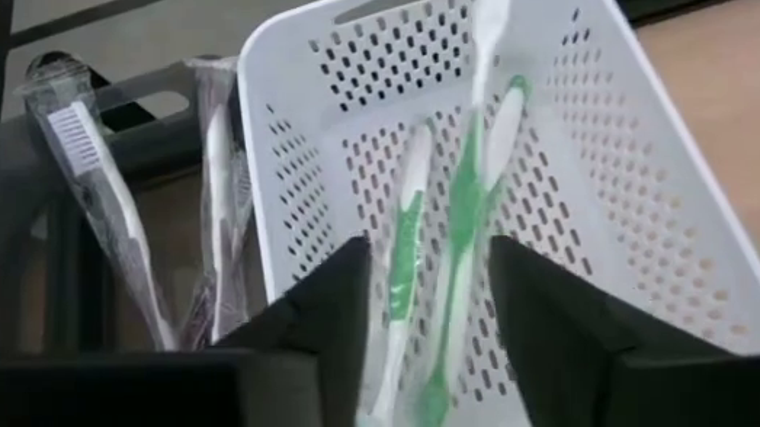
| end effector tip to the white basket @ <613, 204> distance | 13.4 cm |
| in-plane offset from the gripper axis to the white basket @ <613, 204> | right 9.1 cm, down 2.9 cm |
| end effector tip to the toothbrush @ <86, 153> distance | 16.4 cm |
